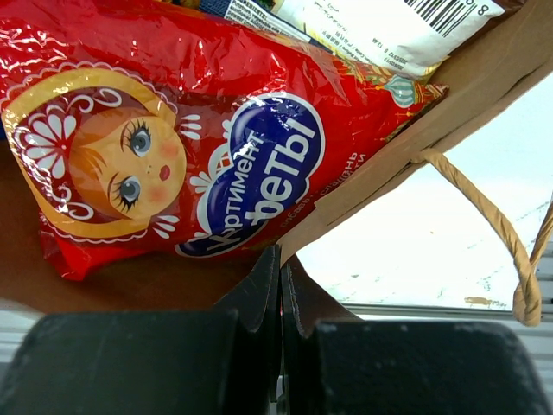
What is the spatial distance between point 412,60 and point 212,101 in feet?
0.379

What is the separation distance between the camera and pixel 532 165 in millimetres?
362

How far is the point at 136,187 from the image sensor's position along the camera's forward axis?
13.9cm

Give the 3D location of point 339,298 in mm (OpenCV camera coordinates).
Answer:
(65, 101, 399)

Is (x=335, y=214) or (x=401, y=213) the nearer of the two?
(x=335, y=214)

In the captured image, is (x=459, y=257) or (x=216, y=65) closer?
(x=216, y=65)

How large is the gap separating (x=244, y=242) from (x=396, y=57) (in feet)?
0.428

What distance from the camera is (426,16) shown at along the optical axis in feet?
0.552

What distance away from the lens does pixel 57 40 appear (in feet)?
0.376

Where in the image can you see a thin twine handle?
(492,213)

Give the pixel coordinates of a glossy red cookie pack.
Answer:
(191, 147)

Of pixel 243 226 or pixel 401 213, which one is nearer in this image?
pixel 243 226

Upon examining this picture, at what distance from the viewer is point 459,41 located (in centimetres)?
17.4

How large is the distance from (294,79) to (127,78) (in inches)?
2.73

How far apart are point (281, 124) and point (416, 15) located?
3.61 inches

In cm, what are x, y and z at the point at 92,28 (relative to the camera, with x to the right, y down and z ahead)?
(-6.8, -6.6, 12.0)

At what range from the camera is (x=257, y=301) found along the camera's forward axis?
8.6 centimetres

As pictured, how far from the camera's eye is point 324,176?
165mm

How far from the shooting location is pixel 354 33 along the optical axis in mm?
183
